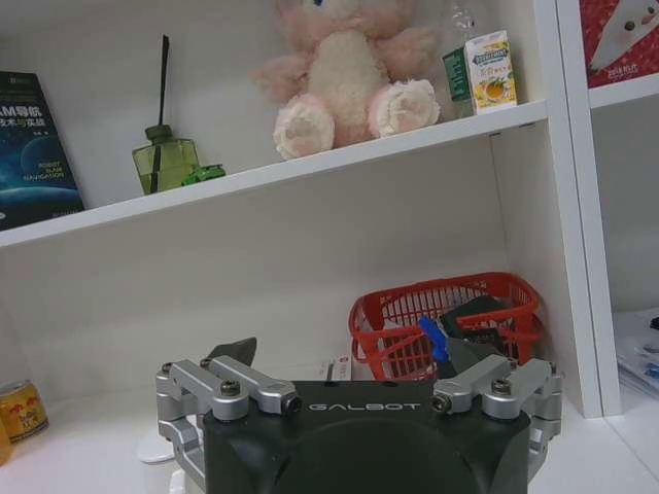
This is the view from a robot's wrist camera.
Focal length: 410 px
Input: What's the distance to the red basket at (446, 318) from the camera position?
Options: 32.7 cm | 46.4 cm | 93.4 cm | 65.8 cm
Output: 46.4 cm
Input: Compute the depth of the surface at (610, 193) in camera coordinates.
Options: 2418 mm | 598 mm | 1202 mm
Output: 598 mm
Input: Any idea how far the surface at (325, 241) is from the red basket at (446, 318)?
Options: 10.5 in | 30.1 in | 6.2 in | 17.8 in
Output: 10.5 in
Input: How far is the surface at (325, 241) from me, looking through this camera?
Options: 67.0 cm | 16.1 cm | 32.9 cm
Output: 67.0 cm
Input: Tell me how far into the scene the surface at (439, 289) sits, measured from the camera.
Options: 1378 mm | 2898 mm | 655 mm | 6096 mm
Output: 655 mm
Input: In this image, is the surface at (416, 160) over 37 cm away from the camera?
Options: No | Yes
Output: Yes
